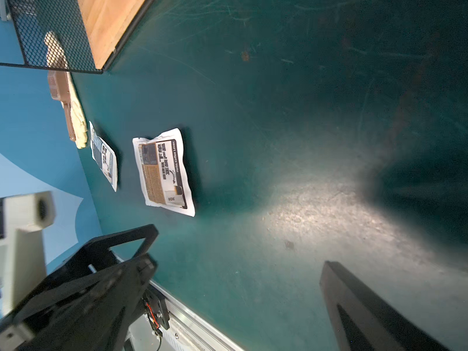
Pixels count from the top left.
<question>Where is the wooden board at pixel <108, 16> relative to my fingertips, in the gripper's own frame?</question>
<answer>Left: 16 centimeters, then up: 14 centimeters, then forward: 24 centimeters</answer>
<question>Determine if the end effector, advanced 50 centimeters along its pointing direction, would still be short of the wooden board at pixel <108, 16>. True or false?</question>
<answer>False</answer>
